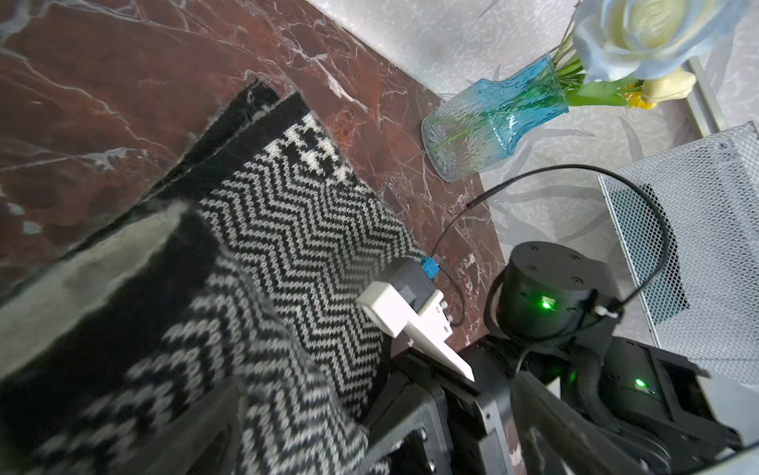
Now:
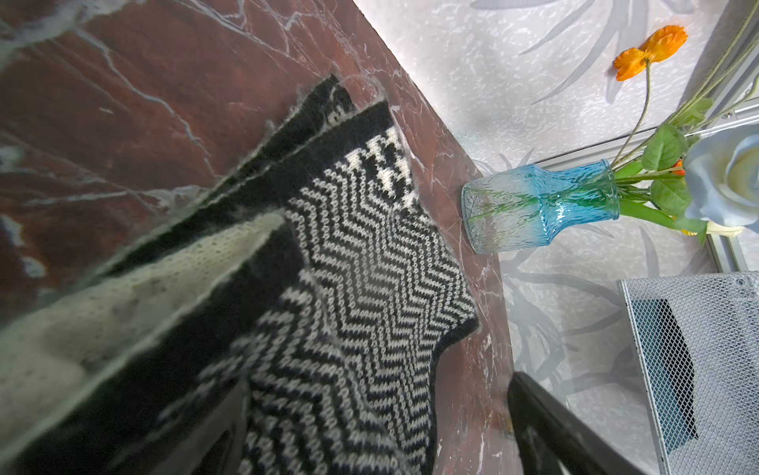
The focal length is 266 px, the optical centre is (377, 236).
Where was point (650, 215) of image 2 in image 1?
[604, 98]
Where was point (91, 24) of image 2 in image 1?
[8, 42]
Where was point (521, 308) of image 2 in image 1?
[515, 229]
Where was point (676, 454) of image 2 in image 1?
[666, 325]
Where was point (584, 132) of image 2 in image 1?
[548, 32]
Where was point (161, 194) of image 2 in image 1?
[96, 156]
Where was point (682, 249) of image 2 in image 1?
[665, 129]
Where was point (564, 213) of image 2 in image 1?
[515, 119]
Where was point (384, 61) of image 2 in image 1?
[301, 13]
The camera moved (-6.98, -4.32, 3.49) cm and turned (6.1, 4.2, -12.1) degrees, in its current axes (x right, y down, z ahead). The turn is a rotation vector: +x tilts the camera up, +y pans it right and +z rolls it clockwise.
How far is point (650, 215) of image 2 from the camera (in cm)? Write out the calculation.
In image 1: (604, 98)
Lens distortion: small, but non-square pixels can throw off triangulation
Depth by eye ≈ 35.1 cm
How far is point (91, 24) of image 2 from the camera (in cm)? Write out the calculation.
In image 1: (8, 42)
Lens distortion: small, but non-square pixels can throw off triangulation
Depth by eye ≈ 9.6 cm
